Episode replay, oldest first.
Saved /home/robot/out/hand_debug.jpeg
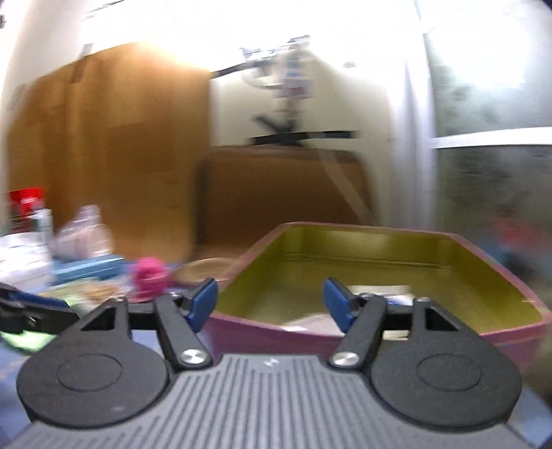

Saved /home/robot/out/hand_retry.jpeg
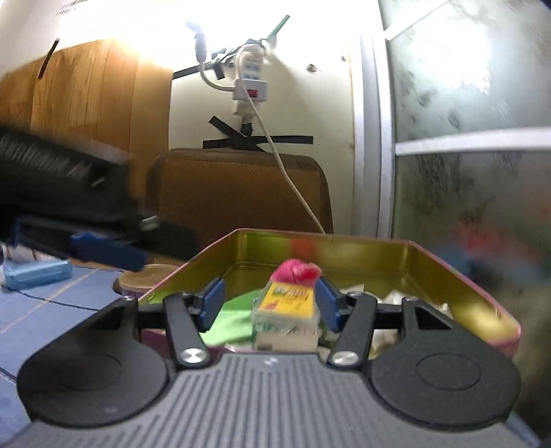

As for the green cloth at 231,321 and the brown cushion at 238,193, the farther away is the brown cushion.
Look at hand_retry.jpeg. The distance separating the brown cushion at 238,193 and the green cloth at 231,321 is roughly 28.5 cm.
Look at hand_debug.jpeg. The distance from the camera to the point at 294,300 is 32.1 cm.
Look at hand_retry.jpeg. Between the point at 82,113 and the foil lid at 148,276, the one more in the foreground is the foil lid at 148,276.
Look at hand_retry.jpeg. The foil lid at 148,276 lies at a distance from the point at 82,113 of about 45.8 cm.
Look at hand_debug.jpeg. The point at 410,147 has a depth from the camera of 48.1 cm.
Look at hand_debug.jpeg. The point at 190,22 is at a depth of 45.7 cm.
